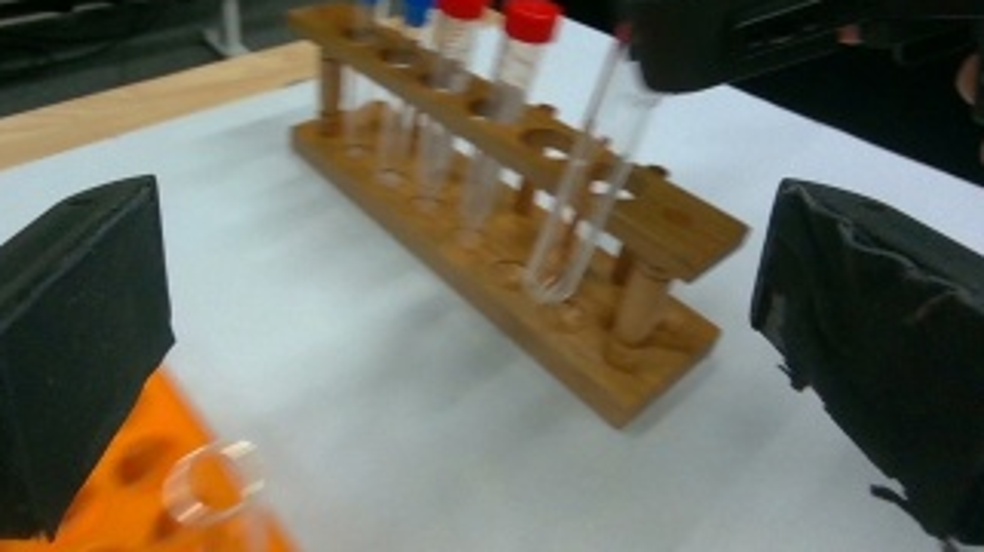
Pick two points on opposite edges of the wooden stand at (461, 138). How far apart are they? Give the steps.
Actual size ≈ 24.9 cm
Opposite edges: (309, 7), (706, 350)
Size in pixels = √((706 - 309)² + (350 - 7)²) = 525 px
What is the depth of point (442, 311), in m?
0.299
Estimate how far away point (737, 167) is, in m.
0.415
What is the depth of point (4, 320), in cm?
6.1
